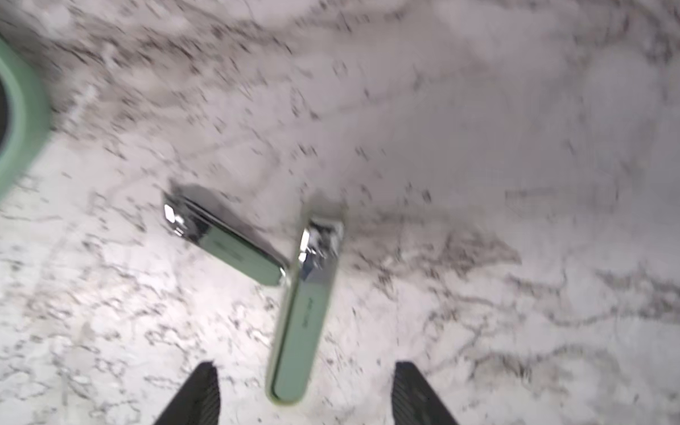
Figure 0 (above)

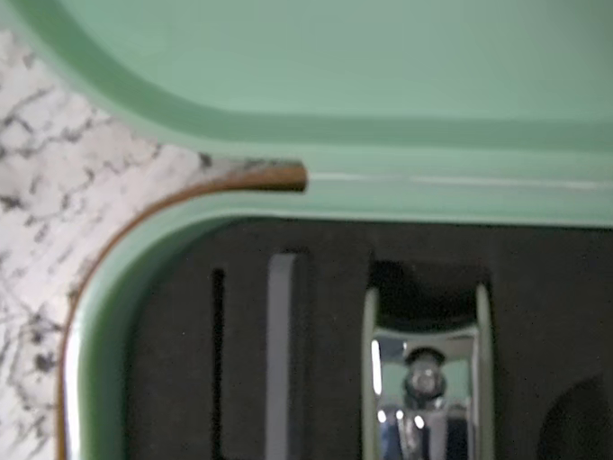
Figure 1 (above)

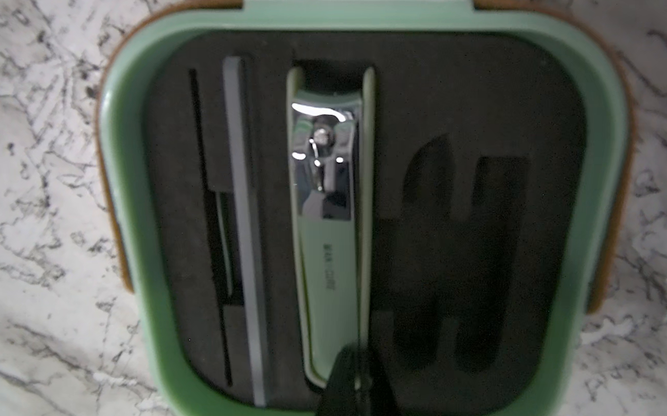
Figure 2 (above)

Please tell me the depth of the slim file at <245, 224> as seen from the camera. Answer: 8.6 centimetres
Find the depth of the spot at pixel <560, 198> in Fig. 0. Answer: 19.3 centimetres
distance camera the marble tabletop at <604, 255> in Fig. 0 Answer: 20.3 centimetres
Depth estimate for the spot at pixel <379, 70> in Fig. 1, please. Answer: 6.8 centimetres
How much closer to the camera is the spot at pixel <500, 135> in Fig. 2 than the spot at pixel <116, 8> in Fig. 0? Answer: 6.7 centimetres
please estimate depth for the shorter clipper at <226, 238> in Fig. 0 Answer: 15.7 centimetres
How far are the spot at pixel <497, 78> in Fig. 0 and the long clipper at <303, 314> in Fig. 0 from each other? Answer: 13.3 centimetres
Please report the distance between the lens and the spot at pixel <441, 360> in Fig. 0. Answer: 19.4 centimetres
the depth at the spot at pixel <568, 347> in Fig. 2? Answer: 8.4 centimetres
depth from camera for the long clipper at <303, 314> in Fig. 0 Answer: 17.5 centimetres
